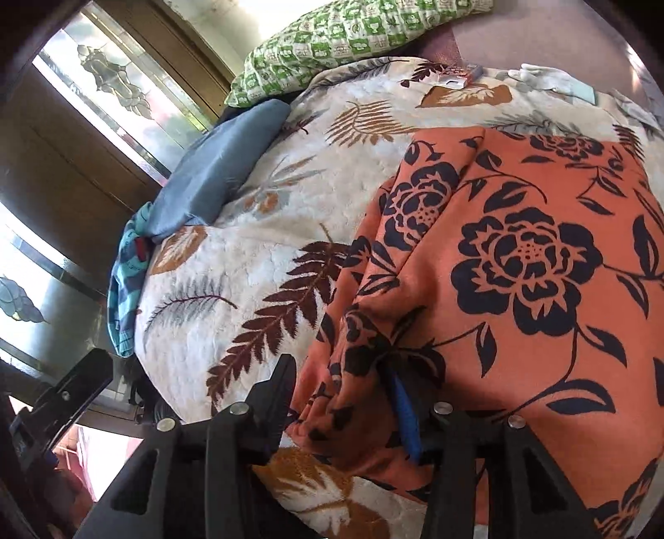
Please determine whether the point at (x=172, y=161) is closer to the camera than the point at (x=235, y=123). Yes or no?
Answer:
no
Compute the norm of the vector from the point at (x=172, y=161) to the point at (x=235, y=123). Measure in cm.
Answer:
56.4
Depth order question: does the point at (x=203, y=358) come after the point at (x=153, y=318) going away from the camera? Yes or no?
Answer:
no
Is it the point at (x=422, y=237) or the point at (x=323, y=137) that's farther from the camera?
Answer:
point at (x=323, y=137)
